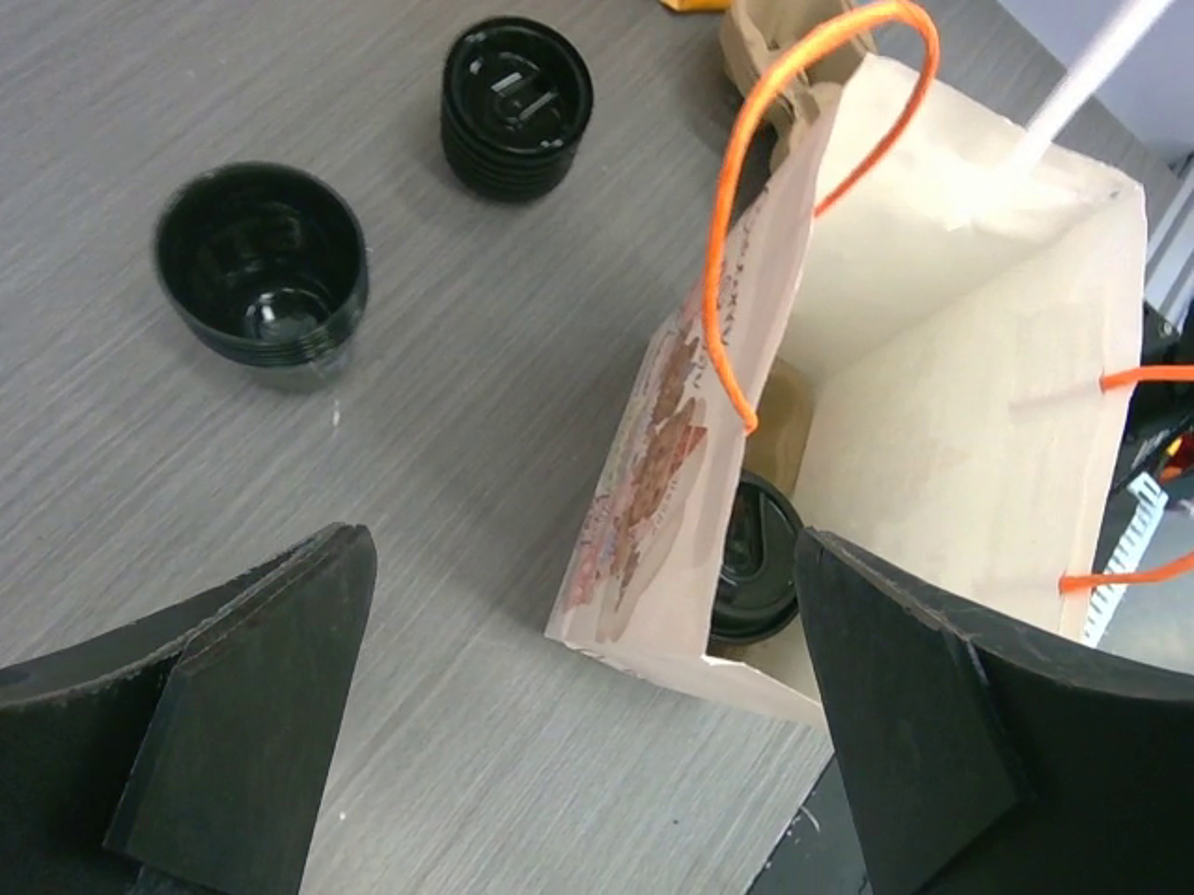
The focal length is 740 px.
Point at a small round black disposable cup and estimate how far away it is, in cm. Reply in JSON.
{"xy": [263, 269], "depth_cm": 38.8}
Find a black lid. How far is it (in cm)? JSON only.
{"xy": [756, 605], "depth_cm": 34.1}
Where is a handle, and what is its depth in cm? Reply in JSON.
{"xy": [1133, 377], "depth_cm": 24.0}
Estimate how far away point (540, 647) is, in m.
0.438
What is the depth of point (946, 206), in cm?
29.0
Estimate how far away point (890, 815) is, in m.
0.104
